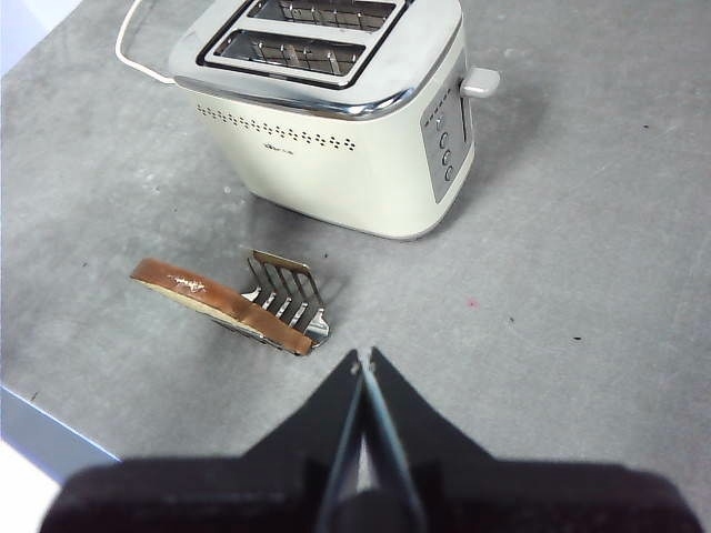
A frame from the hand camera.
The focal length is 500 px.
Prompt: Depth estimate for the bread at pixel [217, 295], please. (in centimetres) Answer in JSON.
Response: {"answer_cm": 35.0}

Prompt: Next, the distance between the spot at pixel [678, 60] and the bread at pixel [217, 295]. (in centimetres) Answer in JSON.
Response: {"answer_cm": 53.9}

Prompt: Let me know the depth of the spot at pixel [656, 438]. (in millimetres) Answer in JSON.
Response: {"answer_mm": 363}

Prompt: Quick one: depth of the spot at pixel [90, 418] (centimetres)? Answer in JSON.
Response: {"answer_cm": 48.4}

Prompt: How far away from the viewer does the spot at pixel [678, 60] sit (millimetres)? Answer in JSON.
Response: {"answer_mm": 541}

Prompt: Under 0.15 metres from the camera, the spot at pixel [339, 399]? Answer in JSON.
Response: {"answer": true}

